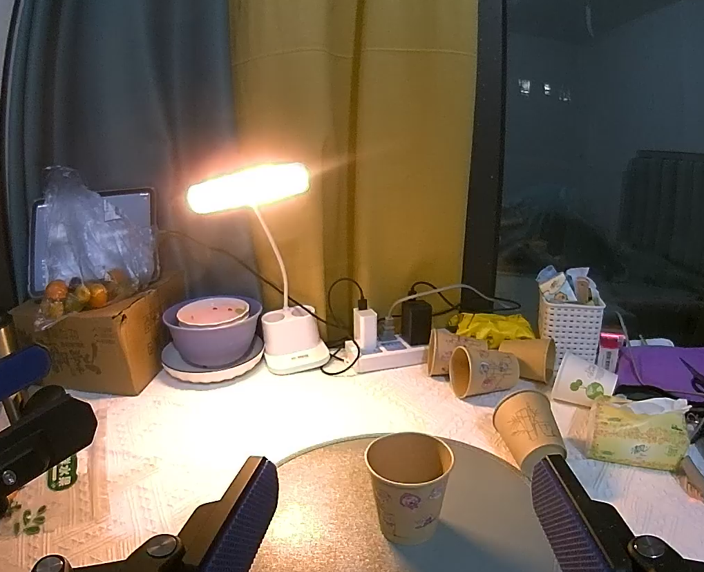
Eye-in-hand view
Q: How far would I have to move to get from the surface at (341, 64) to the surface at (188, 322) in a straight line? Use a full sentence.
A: As the crow flies, the surface at (341, 64) to the surface at (188, 322) is 18.4 inches.
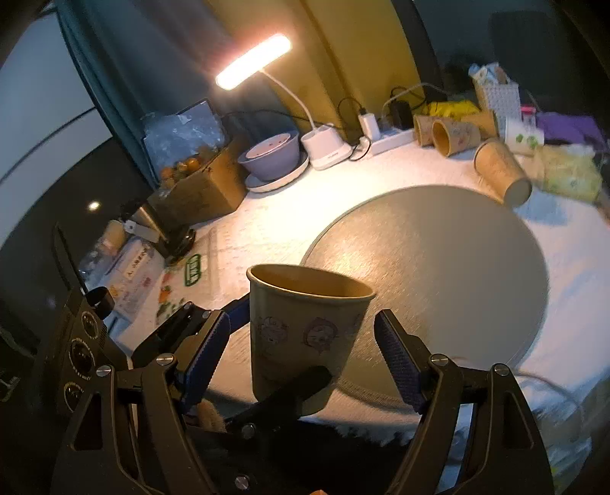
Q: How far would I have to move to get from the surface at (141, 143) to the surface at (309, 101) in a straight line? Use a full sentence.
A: As the crow flies, the surface at (141, 143) to the surface at (309, 101) is 19.9 inches.
